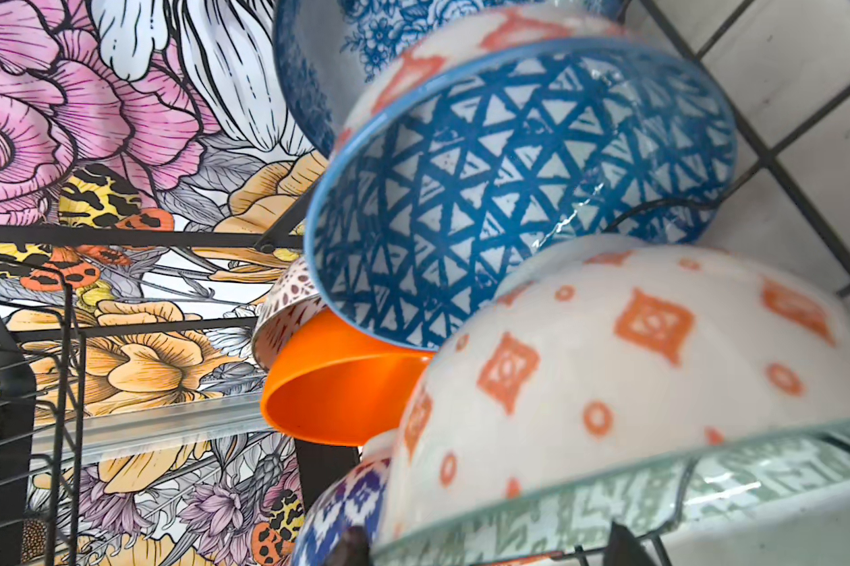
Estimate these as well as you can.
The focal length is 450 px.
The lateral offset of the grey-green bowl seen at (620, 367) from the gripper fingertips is 0.020 metres right.
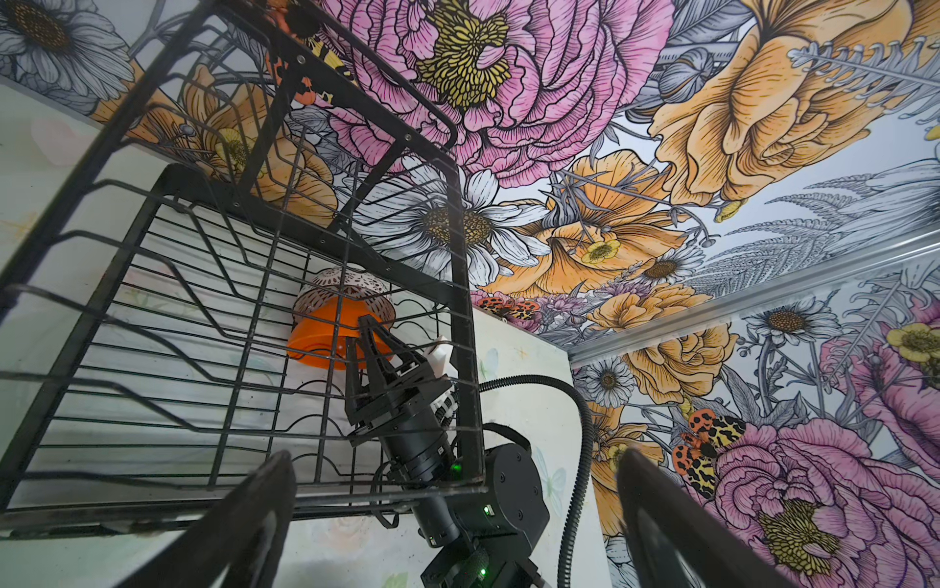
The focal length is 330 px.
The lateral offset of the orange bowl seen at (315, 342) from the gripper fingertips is 0.150 metres left.
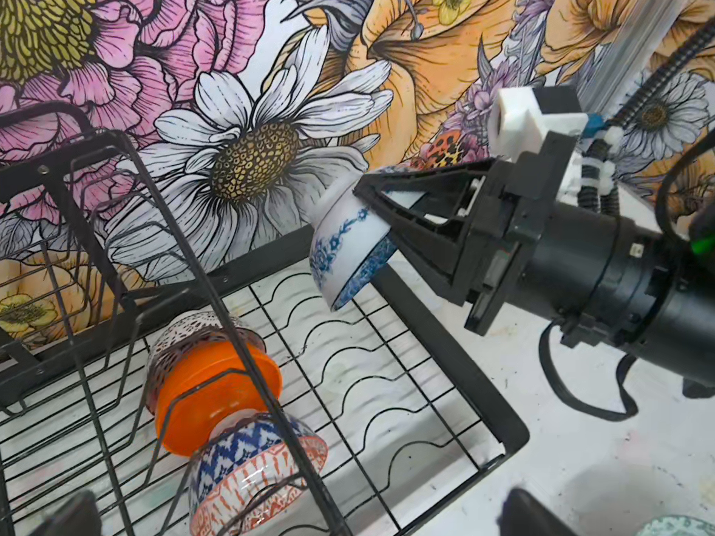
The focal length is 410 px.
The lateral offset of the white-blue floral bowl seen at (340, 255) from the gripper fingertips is 0.027 metres right.
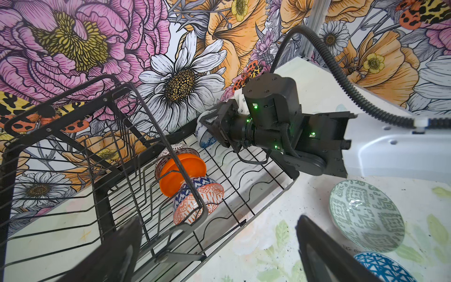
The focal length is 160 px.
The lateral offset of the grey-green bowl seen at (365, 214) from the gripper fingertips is 0.310 metres right.
